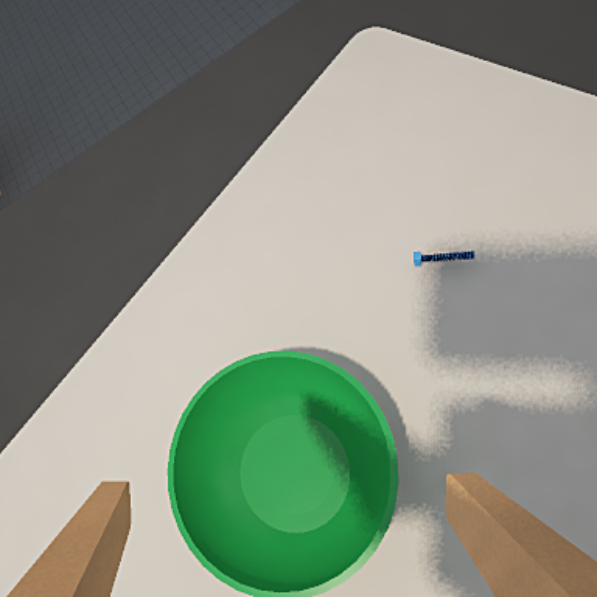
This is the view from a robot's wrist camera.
sideways and up-down gripper shift to the bolt (centimetres; positive means left and up): [-9.9, 3.8]
pixel (363,330) lateral side vs the fingertips: right
jaw tips to the bowl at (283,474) forward along the approach axis (centimetres): 14.4
pixel (241,101) offset left or right of the jaws (centimetres; count left as positive): 0.6
